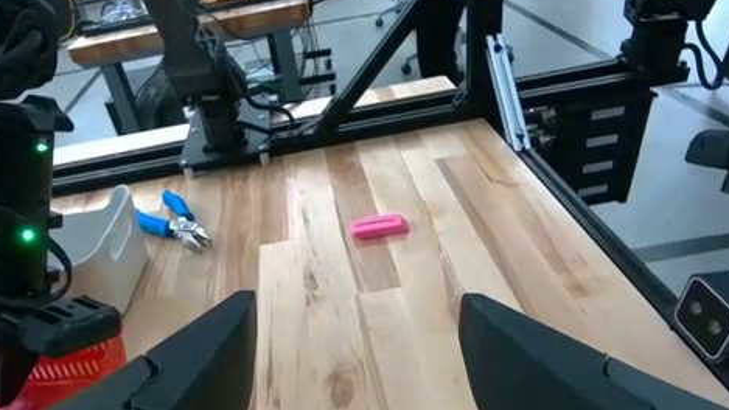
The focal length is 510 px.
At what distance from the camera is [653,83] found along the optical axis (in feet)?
2.485

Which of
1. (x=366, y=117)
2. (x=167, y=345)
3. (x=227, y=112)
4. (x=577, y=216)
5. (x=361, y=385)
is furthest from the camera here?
(x=366, y=117)

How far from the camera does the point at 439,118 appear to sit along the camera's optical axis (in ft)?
2.418

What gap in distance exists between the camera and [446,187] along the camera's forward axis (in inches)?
23.69

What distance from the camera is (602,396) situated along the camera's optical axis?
0.214 ft

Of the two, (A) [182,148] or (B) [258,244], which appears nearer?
(B) [258,244]

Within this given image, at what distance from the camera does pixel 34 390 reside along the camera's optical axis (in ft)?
1.267

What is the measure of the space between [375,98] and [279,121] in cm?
15.6

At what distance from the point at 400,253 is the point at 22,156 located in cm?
33.5

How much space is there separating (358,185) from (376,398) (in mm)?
311

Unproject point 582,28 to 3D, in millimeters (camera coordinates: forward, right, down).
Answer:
(3127, 1264, -1029)

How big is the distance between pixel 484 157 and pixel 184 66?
38.7cm

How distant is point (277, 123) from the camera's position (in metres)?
0.742

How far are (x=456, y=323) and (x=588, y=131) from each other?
19.03 inches

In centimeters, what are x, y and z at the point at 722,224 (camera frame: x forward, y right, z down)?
(192.5, 128.4, 7.4)

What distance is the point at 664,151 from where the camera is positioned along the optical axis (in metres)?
2.408

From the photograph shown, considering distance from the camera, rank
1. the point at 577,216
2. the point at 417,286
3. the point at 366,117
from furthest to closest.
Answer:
the point at 366,117, the point at 577,216, the point at 417,286

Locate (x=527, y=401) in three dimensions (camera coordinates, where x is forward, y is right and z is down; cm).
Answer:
(8.1, 2.6, 3.2)

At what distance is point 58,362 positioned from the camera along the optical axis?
1.252 ft

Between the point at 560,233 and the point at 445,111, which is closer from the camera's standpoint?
the point at 560,233

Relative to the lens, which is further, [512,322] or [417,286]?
[417,286]

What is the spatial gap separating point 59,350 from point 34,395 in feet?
0.516

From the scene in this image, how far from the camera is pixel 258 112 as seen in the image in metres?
0.751
